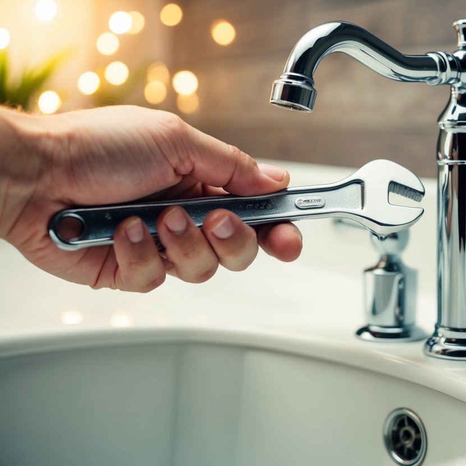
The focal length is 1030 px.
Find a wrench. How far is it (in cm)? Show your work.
Location: (268, 208)
Endpoints: (48, 227), (423, 192)
Span in pixels = √((423 − 48)² + (227 − 192)²) = 377 px
Real span ≈ 23.5 cm
Depth = focal length × real span ÷ span in pixels = 1030 × 23.5 ÷ 377 = 64.2 cm
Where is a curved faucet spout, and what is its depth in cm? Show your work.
Location: (360, 51)
Endpoints: (285, 67), (452, 56)
Span in pixels = √((452 − 285)² + (67 − 56)²) = 167 px
Real span ≈ 9.9 cm
Depth = focal length × real span ÷ span in pixels = 1030 × 9.9 ÷ 167 = 61.1 cm
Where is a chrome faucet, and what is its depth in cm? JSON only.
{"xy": [452, 168], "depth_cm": 65.1}
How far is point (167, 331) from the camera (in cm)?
74.8
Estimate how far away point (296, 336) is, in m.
0.721
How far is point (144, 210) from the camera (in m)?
0.632
